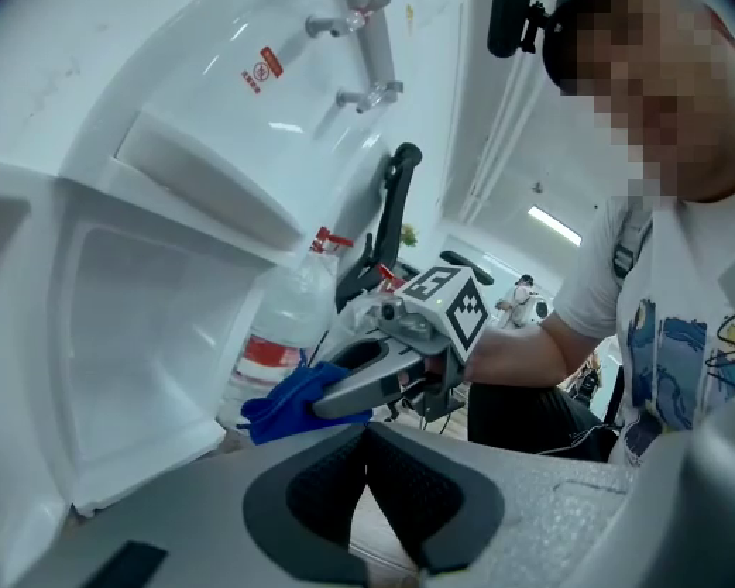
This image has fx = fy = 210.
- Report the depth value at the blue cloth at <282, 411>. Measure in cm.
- Roughly 14.8 centimetres.
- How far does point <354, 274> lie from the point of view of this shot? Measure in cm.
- Roughly 93.2 centimetres.
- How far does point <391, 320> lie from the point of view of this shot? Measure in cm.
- Roughly 22.7 centimetres.
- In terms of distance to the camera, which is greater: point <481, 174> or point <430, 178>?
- Point <481, 174>.
